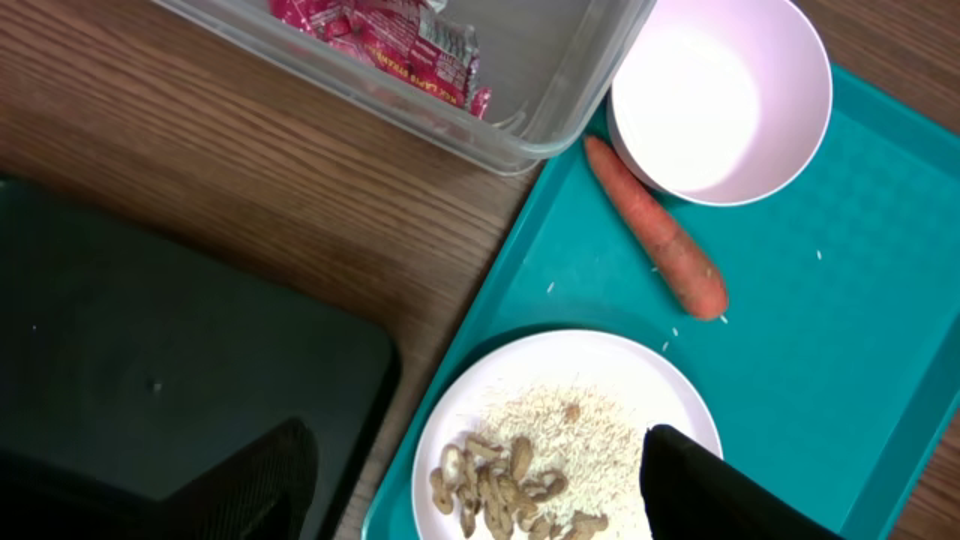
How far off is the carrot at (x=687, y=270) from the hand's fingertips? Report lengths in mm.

222 millimeters.

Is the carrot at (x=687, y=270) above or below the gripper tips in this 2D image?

Above.

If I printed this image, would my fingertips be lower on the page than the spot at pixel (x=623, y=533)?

No.

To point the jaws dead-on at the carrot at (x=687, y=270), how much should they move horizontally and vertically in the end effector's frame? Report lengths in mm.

Right by 119 millimeters; down by 50 millimeters.

